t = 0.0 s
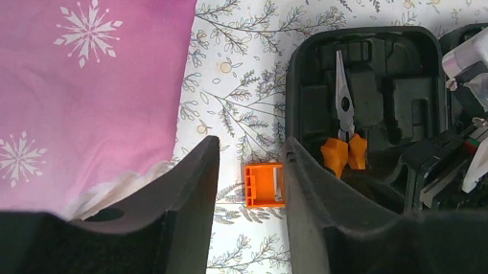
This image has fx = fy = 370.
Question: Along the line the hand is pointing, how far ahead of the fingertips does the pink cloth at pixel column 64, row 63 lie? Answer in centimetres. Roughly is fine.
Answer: Around 9 cm to go.

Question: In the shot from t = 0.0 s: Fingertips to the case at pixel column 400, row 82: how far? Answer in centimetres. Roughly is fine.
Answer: About 22 cm straight-line.

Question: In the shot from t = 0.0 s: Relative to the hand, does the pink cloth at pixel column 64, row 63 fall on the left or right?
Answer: Left, no doubt.

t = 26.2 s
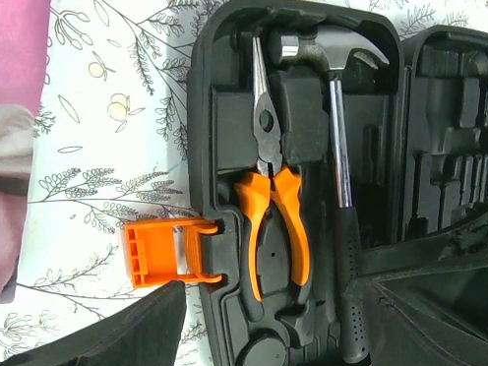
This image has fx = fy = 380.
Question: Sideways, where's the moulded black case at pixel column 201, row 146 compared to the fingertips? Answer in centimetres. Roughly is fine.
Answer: For the moulded black case at pixel column 201, row 146: 4 cm left.

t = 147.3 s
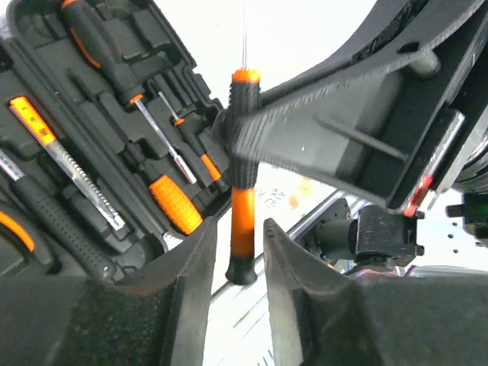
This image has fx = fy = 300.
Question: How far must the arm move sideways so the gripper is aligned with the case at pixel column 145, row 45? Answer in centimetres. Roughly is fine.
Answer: Estimate: 10 cm left.

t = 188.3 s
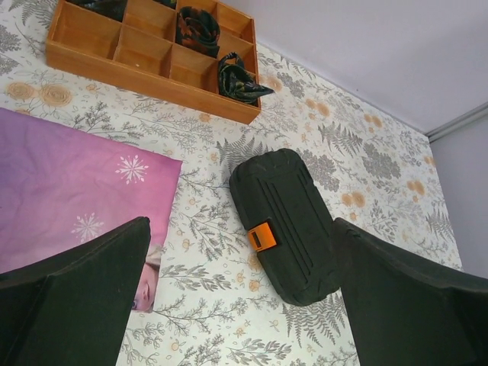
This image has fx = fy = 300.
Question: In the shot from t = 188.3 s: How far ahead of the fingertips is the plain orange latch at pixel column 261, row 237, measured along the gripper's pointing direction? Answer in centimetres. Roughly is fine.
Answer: 15 cm more.

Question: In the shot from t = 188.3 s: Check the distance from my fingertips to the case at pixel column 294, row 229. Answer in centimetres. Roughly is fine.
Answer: The case at pixel column 294, row 229 is 32 cm away.

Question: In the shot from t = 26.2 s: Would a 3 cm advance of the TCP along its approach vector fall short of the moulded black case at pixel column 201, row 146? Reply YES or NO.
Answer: YES.

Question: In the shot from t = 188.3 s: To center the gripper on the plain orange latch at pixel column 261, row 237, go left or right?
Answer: Right!

